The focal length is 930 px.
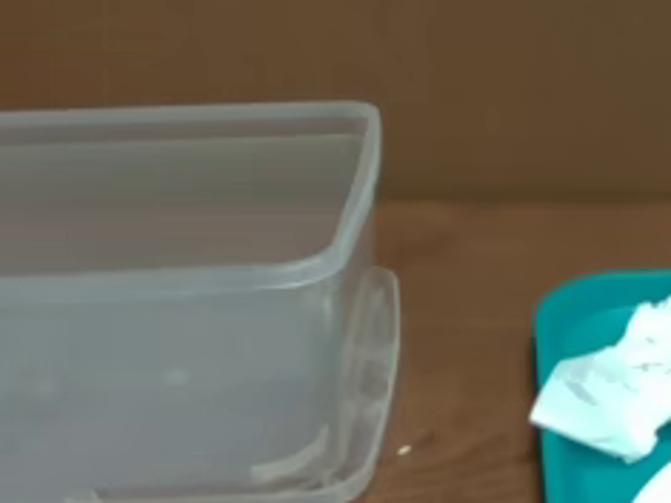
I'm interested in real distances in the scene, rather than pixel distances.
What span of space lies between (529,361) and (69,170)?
9.41 inches

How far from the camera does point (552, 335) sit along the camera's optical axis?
43.4 centimetres

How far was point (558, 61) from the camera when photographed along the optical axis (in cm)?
56.1

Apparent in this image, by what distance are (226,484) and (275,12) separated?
0.316 meters

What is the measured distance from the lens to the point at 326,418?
1.165ft

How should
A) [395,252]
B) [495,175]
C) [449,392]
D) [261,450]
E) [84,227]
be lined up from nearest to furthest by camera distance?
1. [261,450]
2. [449,392]
3. [84,227]
4. [395,252]
5. [495,175]

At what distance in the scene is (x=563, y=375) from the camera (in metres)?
0.380

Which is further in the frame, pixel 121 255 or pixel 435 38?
pixel 435 38

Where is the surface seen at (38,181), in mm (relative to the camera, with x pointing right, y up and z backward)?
(-139, 32, -490)

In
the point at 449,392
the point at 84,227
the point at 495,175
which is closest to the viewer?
the point at 449,392

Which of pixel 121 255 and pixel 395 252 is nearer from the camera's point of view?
pixel 121 255

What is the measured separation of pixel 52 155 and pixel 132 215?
4.5 cm

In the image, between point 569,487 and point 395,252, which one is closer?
point 569,487

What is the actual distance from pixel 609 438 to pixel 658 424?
23mm

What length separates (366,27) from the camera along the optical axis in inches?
22.72

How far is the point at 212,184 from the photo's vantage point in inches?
18.54

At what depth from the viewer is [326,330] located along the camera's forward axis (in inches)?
13.00

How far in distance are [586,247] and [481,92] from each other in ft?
0.394

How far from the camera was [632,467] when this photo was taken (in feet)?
1.157

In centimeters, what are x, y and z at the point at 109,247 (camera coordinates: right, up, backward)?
(-10.9, 0.1, -49.8)

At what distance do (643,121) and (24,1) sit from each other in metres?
0.382

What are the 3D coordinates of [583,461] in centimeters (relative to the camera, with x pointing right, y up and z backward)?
(10.0, -8.5, -36.0)

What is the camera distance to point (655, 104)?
22.07 inches
